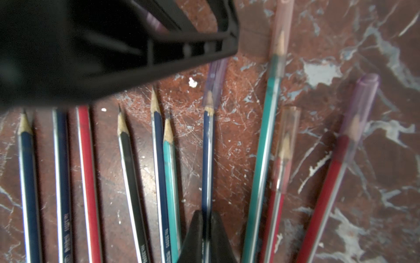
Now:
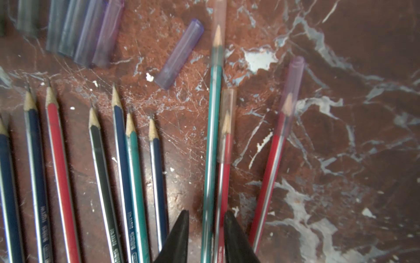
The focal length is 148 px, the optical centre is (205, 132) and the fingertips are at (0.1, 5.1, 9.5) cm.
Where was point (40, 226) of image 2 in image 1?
[62, 234]
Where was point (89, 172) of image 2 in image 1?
[117, 181]
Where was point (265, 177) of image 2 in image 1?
[319, 207]
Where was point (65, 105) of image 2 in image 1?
[95, 105]
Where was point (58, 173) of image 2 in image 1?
[86, 180]
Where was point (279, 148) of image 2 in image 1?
[340, 177]
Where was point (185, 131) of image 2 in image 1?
[229, 145]
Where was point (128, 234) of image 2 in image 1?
[164, 253]
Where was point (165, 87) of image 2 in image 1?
[210, 95]
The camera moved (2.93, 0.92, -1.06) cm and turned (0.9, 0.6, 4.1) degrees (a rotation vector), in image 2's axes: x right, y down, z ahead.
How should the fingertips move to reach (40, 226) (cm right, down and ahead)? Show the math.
Match in image 1: (62, 234)
Lens distortion: small
With the camera's turn undone = (62, 234) rotated by (-0.9, -0.6, -4.1) degrees = (65, 249)
Disparity in x = 65 - 40 = 25 px
Pixels from centre = 65 - 205 = -140 px
Depth = (focal length * move right - pixels from centre * move ahead) / disparity = (148 * 2.93 - (-140) * (-1.06)) / 25 = (433.64 - 148.4) / 25 = 285.24 / 25 = 11.4 cm
Right of the camera: about -12.8 cm
Down from the camera: about 6.7 cm
From the fingertips = (right, down, depth) - fingertips = (-12.8, 6.7, 11.4) - (0.1, 5.1, 9.5) = (-12.9, 1.6, 1.9) cm
If I closed now, would that point be between the fingertips? no
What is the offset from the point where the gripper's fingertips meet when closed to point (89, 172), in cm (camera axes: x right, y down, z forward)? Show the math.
Match in image 1: (117, 181)
Lens distortion: small
With the camera's turn undone = (117, 181) rotated by (-0.9, -0.6, -4.1) degrees = (118, 190)
Disparity in x = 118 - 89 = 29 px
Pixels from centre = 118 - 205 = -87 px
Depth = (focal length * move right - pixels from centre * move ahead) / disparity = (148 * 2.93 - (-87) * (-1.06)) / 29 = (433.64 - 92.22) / 29 = 341.42 / 29 = 11.8 cm
Right of the camera: about -9.3 cm
Down from the camera: about 3.0 cm
From the fingertips = (right, down, depth) - fingertips = (-9.3, 3.0, 11.8) - (0.1, 5.1, 9.5) = (-9.4, -2.1, 2.3) cm
If I closed now, would that point be between the fingertips? no
